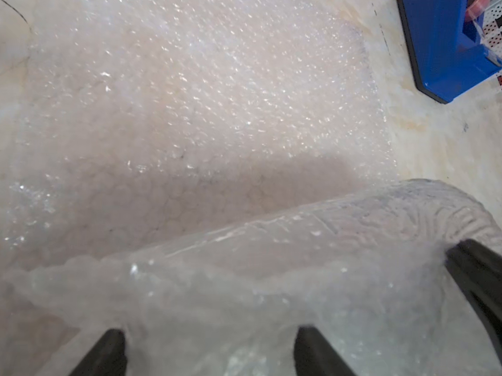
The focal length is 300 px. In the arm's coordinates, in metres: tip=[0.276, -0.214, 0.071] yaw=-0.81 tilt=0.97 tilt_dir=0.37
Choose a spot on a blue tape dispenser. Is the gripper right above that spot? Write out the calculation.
Blue tape dispenser: pixel (444, 31)
Going straight down, the gripper lands at: (149, 332)
Gap right in the image ≈ 0.313 m
Gap up in the image ≈ 0.286 m
Image right, in the arm's axes = (cos(yaw), sin(yaw)) = (cos(-0.81), sin(-0.81)) = (0.689, -0.724)
Image up, in the arm's axes = (-sin(yaw), cos(yaw)) = (0.724, 0.689)
Move = gap right · image right + gap up · image up = 0.313 · (0.689, -0.724) + 0.286 · (0.724, 0.689) = (0.423, -0.030) m
New position = tip + move = (0.276, -0.214) + (0.423, -0.030) = (0.699, -0.244) m
Length of the move = √(0.423² + (-0.030)²) = 0.424 m
Lined up (within 0.02 m)? 0.424 ≥ 0.02, so no
